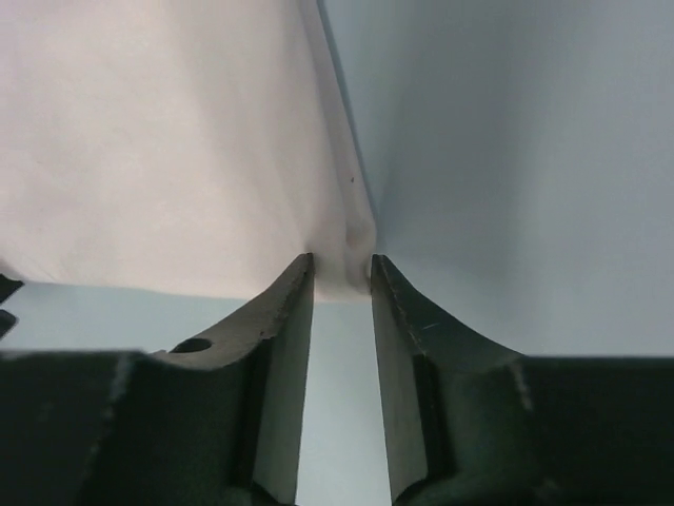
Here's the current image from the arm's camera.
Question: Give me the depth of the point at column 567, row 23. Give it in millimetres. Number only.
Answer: 98

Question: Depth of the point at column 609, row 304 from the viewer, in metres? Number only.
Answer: 0.123

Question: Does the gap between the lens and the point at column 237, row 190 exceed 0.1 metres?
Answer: Yes

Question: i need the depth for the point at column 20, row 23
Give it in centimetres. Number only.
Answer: 16.1

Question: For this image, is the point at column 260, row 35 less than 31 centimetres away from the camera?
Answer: Yes

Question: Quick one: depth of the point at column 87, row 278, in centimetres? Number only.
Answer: 23.2

